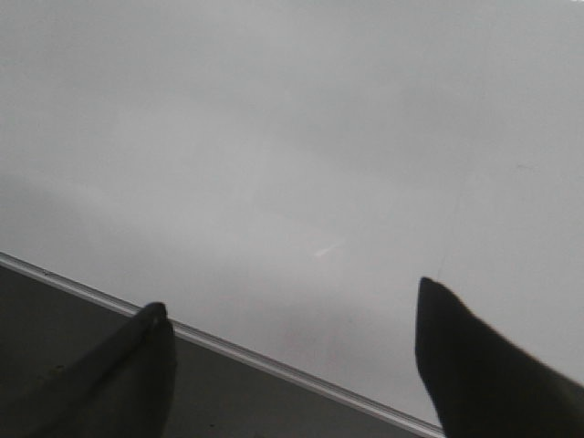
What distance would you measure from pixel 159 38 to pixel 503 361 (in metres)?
0.305

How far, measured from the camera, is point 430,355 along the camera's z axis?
0.107 m

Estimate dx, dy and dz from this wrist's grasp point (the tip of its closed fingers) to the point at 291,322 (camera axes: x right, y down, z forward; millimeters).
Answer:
(-4, 62, 254)

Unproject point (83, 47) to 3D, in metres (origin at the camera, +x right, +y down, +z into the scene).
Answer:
(-0.157, -0.120, 0.335)

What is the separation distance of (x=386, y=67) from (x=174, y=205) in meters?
0.195

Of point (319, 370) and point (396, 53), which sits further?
point (319, 370)

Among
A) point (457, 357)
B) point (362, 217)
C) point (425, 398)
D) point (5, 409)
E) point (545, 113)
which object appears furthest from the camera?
point (425, 398)

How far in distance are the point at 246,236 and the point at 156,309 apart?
0.788 feet

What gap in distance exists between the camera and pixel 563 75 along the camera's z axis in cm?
24.7

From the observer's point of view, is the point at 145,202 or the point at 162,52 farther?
the point at 145,202

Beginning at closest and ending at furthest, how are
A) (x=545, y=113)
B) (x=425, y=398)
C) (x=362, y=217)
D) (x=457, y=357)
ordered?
(x=457, y=357) → (x=545, y=113) → (x=362, y=217) → (x=425, y=398)

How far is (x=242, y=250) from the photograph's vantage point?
0.357m

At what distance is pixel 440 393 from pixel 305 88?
0.740ft

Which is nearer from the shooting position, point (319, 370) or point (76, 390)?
point (76, 390)

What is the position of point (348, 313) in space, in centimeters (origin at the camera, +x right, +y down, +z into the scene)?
(4.1, 8.2, 35.0)

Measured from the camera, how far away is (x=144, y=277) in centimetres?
40.2

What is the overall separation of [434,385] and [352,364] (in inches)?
10.88

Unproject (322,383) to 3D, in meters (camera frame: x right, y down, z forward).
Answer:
(0.023, 0.151, 0.388)

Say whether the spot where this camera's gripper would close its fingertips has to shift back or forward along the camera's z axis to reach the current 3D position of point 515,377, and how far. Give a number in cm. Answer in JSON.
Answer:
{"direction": "back", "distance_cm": 4.1}

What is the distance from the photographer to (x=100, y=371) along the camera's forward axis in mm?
80

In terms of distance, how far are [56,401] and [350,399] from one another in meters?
0.349

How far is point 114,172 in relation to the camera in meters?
0.369

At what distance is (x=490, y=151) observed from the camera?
0.269m

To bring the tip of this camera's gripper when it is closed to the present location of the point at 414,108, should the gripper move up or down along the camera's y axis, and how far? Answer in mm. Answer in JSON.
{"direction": "up", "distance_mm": 94}

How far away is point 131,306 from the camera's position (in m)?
0.419

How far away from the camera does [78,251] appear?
41.5cm

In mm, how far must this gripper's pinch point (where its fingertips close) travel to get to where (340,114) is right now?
197
